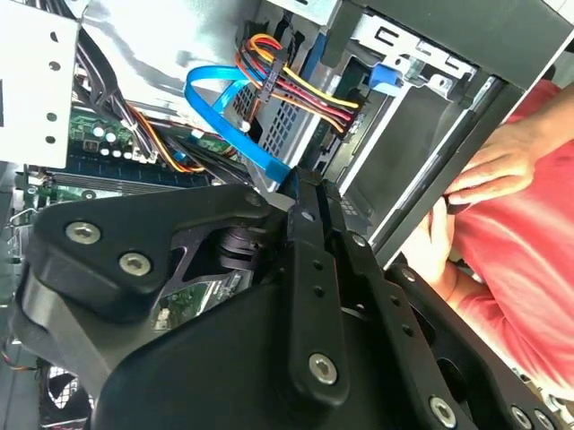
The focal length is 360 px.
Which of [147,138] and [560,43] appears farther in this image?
[147,138]

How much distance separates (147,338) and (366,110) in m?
0.155

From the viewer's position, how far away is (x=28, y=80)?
124 mm

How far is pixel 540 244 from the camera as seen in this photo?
23.94 inches

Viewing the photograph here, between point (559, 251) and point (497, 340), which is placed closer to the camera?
point (559, 251)

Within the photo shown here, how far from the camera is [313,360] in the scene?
63 mm

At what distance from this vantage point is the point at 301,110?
0.211 meters

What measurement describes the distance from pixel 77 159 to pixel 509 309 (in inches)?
29.43

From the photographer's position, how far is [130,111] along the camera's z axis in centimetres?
23.4

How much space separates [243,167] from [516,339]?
2.200ft

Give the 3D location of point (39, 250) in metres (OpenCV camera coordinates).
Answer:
(-0.045, 0.007, 0.064)

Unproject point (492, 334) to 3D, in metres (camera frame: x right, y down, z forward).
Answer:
(0.416, 0.243, 0.706)

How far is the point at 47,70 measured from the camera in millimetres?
124

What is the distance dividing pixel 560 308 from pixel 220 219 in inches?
28.10

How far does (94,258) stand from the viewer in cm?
6.6

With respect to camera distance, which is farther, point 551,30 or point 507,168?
point 507,168

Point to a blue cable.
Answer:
[220,117]

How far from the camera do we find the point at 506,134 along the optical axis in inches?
18.66
